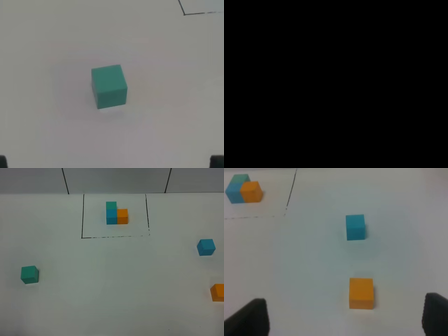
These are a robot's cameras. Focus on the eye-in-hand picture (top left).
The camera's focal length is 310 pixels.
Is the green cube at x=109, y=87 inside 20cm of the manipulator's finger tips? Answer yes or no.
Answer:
No.
